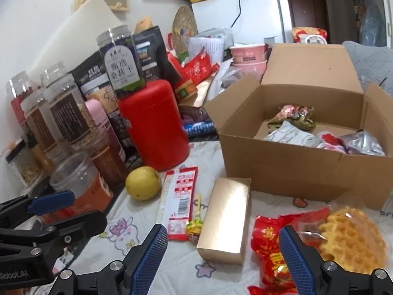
In this image, the depth of the lemon at (144, 182) is roughly 26.4cm.
From the camera's viewpoint, the farther of the red canister at (153, 124) and the open cardboard box at (310, 162) is the red canister.
The physical width of the gold carton at (225, 219) comes out to 4.7cm.
Of the gold carton at (225, 219) and the long red-and-white sachet at (179, 200), the more remote from the camera is the long red-and-white sachet.
